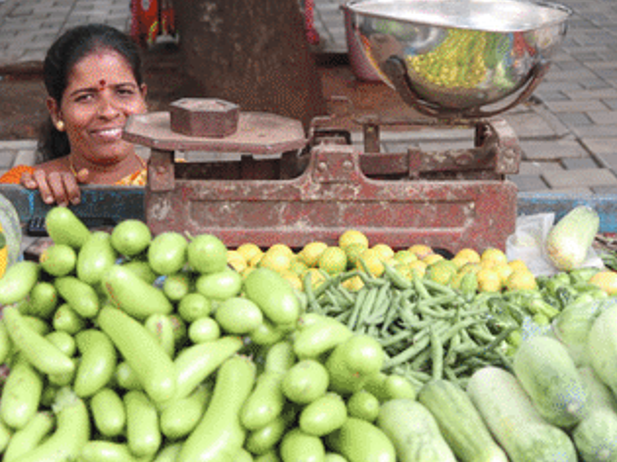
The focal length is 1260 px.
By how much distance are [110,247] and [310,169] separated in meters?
0.95

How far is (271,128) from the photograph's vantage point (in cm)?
300

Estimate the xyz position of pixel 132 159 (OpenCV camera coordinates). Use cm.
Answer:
(-56, -23, 397)

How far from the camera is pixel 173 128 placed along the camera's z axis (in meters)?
2.86

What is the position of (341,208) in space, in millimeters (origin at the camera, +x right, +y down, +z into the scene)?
(79, -54, 2992)

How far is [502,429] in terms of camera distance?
1.90 meters

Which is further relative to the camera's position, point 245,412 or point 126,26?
point 126,26

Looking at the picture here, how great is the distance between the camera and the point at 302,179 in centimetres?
296

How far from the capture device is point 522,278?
2.73 m

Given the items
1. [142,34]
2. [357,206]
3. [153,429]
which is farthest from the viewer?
[142,34]

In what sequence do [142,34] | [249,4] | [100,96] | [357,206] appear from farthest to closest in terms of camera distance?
[142,34], [249,4], [100,96], [357,206]

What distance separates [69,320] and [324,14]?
833cm

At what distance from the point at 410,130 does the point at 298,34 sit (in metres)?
1.17

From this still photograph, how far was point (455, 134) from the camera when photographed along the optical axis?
619 centimetres

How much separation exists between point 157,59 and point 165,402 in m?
6.76

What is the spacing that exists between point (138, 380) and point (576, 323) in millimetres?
753

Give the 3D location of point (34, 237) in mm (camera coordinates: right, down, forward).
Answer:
(-733, 18, 3368)

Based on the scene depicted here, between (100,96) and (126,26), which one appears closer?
(100,96)

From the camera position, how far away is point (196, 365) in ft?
6.18

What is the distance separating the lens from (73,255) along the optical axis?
209cm

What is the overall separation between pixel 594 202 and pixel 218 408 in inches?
70.7

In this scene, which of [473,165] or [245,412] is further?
[473,165]

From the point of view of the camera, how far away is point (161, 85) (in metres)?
7.72
